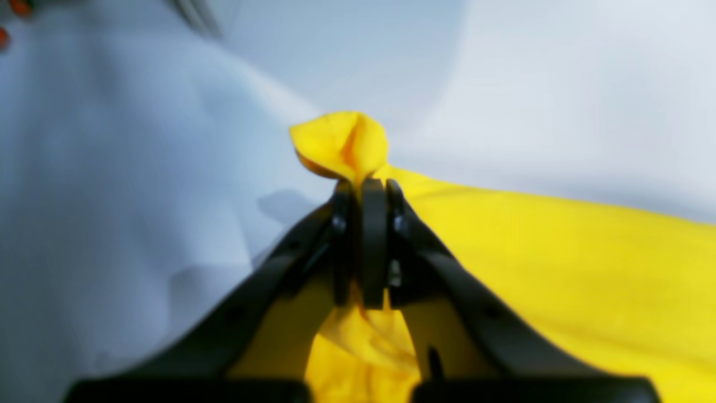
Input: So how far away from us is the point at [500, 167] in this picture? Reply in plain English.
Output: About 20.6 cm from the camera.
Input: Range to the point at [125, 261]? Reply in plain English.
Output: Roughly 19.9 cm.
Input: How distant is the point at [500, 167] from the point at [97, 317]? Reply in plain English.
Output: Around 28.2 cm, point to point.
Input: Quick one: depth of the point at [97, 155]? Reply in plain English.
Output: About 21.4 cm.
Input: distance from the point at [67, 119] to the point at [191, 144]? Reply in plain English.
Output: 9.9 cm or so.
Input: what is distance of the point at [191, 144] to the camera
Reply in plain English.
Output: Maybe 21.4 cm.
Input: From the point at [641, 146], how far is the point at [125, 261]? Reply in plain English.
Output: Close to 35.8 cm.
